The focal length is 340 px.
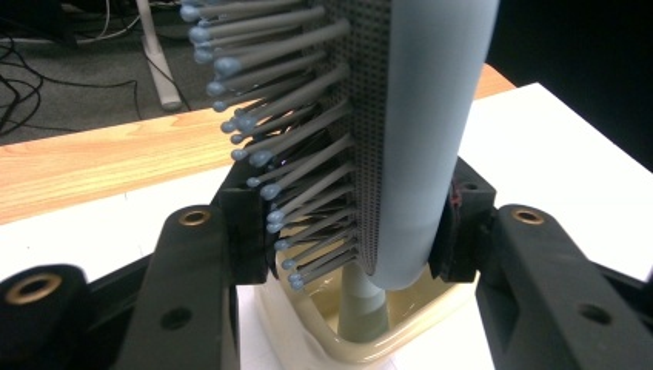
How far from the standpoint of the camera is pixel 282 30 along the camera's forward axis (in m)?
0.066

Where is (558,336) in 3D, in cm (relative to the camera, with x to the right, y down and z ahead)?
(3.6, 2.3, 5.1)

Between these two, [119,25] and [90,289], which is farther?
[119,25]

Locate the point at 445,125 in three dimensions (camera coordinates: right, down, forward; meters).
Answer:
(0.022, -0.011, 0.062)

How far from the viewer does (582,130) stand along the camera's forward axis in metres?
0.415

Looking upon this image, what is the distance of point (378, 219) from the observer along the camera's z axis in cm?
8.1

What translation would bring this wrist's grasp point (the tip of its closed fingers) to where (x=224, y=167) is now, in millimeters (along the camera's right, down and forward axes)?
(-93, -11, 180)

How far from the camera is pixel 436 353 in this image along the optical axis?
224 mm

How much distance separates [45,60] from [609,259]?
5.818ft

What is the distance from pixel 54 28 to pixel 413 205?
1.610 meters

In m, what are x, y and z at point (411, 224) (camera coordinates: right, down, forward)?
(0.020, 0.009, 0.080)

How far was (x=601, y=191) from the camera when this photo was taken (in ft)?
1.161

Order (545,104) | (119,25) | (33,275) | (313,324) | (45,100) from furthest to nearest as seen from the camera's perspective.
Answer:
(119,25) > (45,100) > (545,104) > (313,324) > (33,275)

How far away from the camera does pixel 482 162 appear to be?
350mm

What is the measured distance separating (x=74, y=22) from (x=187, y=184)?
1.643m

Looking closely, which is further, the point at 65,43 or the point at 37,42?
the point at 37,42

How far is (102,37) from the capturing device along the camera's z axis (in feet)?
4.578

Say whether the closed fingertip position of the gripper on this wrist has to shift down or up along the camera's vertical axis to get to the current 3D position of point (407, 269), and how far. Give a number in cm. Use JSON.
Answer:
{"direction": "down", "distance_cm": 2.7}

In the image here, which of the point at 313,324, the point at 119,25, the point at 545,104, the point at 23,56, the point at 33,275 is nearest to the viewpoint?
the point at 33,275

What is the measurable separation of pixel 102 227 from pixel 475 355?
0.904 feet

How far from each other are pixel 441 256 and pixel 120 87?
1.502 metres

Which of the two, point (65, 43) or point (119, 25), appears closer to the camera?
point (65, 43)

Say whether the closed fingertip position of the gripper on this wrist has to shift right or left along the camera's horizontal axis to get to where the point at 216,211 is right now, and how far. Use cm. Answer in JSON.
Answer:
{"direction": "left", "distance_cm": 3.1}

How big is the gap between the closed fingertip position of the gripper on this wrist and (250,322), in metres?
0.152

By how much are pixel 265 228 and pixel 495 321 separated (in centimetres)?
5.8

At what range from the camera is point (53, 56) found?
1.321 meters

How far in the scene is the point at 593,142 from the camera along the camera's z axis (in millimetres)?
403
